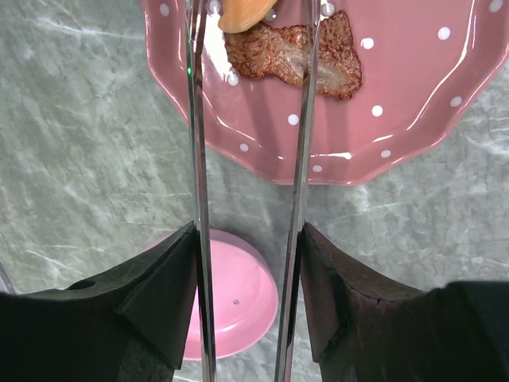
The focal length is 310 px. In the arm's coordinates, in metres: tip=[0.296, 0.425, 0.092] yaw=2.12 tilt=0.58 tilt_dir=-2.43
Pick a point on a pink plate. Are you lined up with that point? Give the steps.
Pink plate: at (430, 53)
Going straight down, the gripper lands at: (265, 183)
Offset right in the picture ≈ 0.095 m
Offset up in the picture ≈ 0.082 m
Picture right, in the arm's axes = (cos(yaw), sin(yaw)) = (cos(2.12), sin(2.12)) = (-0.522, 0.853)
Picture up, in the arm's axes = (-sin(yaw), cos(yaw)) = (-0.853, -0.522)
Move = offset right × picture right + offset up × picture up = 0.095 × (-0.522, 0.853) + 0.082 × (-0.853, -0.522) = (-0.120, 0.038) m
Goal = tip + move = (0.296, 0.425) + (-0.120, 0.038) = (0.176, 0.463) m
Length of the move = √((-0.120)² + 0.038²) = 0.126 m
Lined up (within 0.02 m)? 0.126 ≥ 0.02, so no
